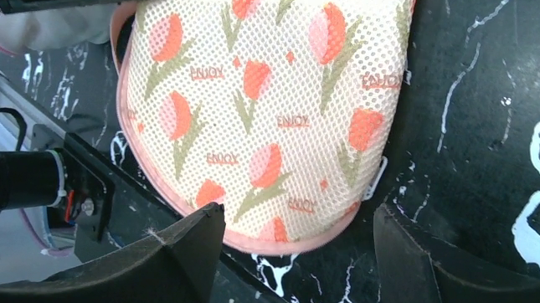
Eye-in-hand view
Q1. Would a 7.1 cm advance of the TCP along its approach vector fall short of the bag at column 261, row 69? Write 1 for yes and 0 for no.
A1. 1

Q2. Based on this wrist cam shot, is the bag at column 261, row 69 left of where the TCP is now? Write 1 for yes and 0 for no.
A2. 1

